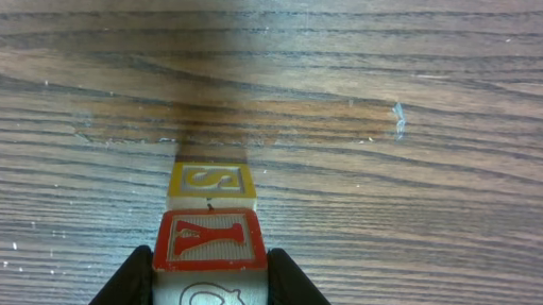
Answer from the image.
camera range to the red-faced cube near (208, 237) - 4 inches
